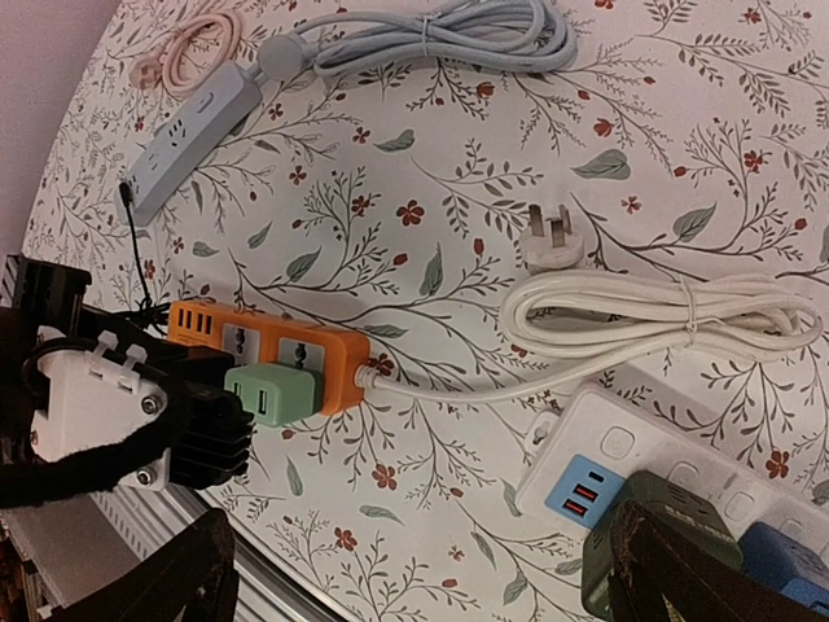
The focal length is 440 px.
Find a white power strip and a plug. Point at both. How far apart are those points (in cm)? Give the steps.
White power strip: pixel (602, 433), depth ≈ 20.3 cm
Plug: pixel (553, 246), depth ≈ 21.1 cm
Offset in the image plane ≈ 9.7 cm
Depth offset = 21.1 - 20.3 = 0.8 cm
Straight-line distance = √(offset in the image plane² + depth offset²) = √(9.7² + 0.8²) = 9.7 cm
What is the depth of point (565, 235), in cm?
21.1
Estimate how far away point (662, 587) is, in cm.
6.8
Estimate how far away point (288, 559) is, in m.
0.30
